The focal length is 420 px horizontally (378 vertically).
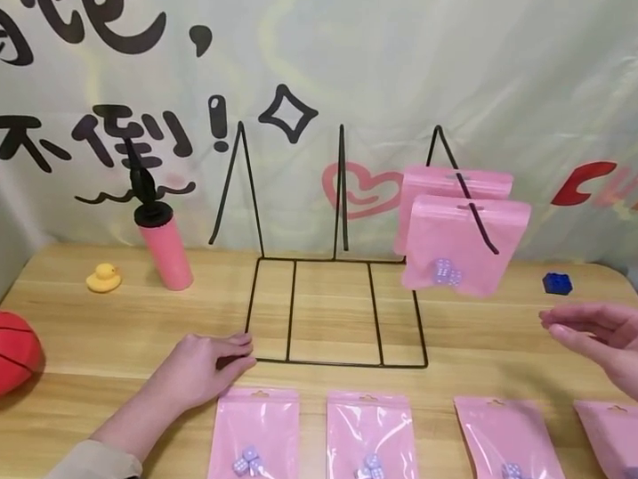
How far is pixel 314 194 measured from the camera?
2.013 ft

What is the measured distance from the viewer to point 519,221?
404mm

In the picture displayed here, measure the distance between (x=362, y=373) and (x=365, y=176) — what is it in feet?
0.96

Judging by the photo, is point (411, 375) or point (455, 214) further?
point (411, 375)

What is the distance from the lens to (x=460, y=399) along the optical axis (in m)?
0.53

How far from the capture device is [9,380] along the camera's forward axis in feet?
1.52

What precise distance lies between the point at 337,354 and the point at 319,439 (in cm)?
13.0

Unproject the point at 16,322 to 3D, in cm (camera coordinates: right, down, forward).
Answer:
(-38.0, 11.4, 49.1)

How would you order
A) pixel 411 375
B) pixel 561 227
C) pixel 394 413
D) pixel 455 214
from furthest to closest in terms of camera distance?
pixel 561 227, pixel 411 375, pixel 394 413, pixel 455 214

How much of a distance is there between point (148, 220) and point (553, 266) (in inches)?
25.06

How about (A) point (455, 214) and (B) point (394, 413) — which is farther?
(B) point (394, 413)

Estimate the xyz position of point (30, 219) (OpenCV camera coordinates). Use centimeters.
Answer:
(-47.5, -3.7, 66.1)

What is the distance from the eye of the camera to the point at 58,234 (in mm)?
694

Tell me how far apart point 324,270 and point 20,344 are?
0.44 m

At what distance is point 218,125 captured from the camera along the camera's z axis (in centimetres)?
52.4

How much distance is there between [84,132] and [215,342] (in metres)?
0.34

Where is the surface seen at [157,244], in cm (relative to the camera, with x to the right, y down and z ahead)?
(-22.8, 0.8, 57.7)

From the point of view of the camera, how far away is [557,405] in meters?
0.53

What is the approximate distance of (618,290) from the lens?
679mm

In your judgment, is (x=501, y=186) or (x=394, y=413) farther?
(x=394, y=413)

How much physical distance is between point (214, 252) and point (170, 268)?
10.0 centimetres

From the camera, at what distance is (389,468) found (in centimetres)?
45.6

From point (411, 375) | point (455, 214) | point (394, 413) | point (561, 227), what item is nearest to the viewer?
point (455, 214)
